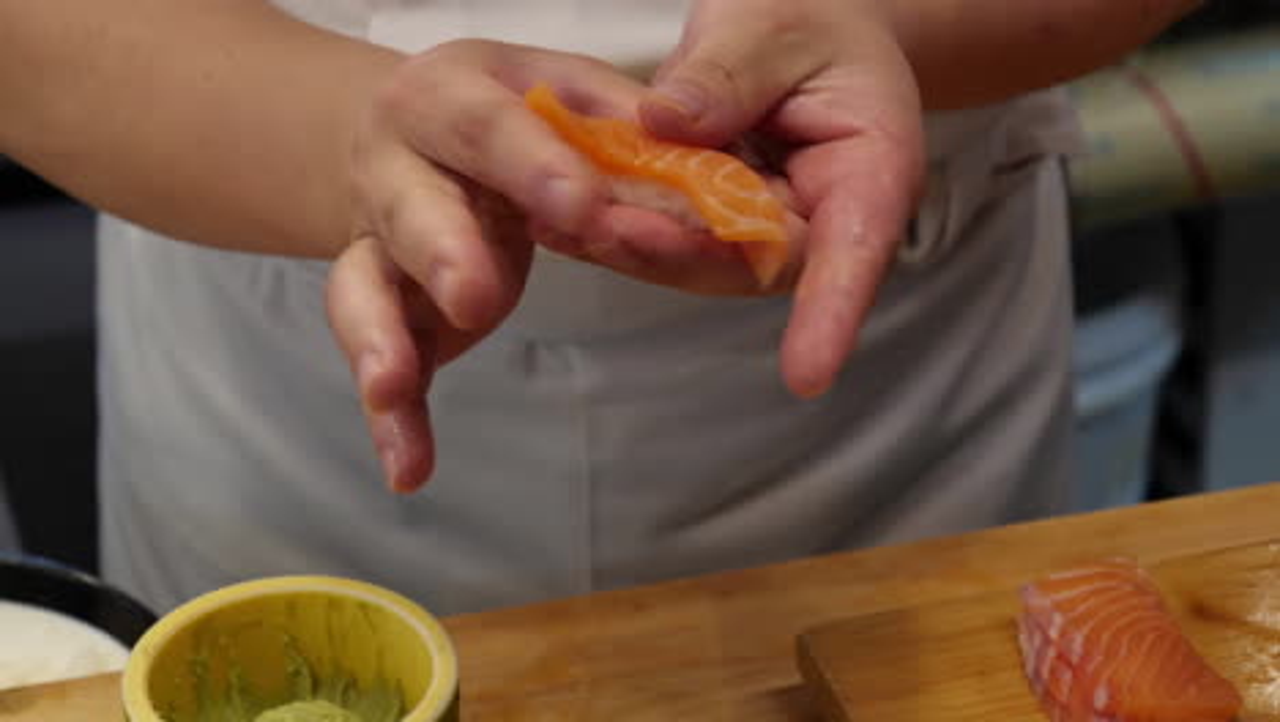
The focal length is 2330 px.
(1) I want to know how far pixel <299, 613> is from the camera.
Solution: Looks like 57.6 centimetres.
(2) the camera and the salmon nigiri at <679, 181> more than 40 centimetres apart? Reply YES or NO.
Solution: YES
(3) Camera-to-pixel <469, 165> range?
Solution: 56.1 centimetres, roughly.
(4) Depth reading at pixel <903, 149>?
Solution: I'd estimate 57.4 centimetres.
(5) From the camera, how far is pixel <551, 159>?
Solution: 54.2 centimetres, roughly.
